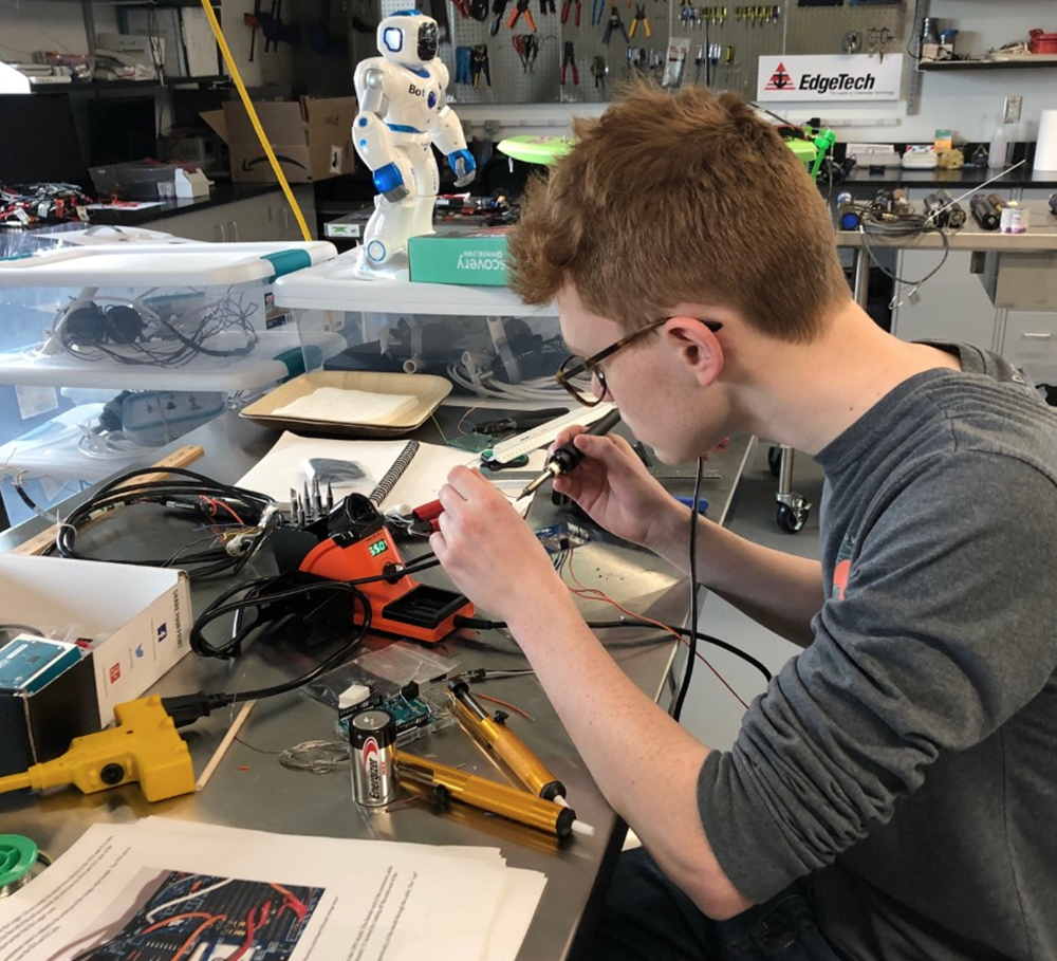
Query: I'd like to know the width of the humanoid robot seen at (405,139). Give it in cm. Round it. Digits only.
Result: 14
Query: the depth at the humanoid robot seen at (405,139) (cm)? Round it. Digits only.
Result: 200
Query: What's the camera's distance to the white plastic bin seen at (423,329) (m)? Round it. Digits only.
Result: 2.04
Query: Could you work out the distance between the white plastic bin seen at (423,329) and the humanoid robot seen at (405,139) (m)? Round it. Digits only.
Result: 0.24
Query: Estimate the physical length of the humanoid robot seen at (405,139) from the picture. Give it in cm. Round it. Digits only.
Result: 33
